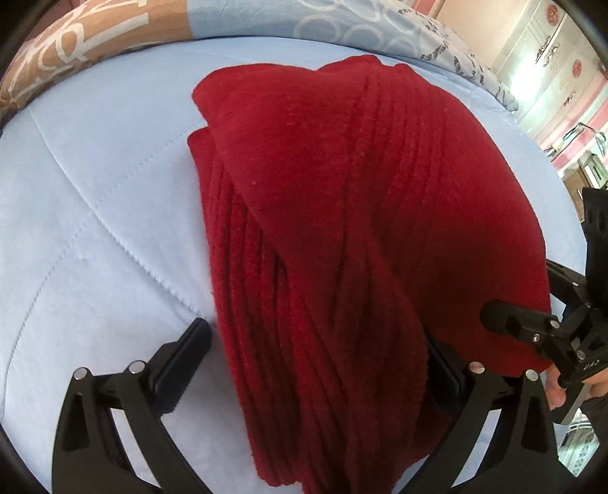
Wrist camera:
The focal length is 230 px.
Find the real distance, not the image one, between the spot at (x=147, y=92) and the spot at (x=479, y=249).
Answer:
about 34.4 cm
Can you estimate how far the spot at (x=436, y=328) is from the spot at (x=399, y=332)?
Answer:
about 4.6 cm
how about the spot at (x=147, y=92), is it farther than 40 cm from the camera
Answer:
no
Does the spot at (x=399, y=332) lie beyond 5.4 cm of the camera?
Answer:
yes
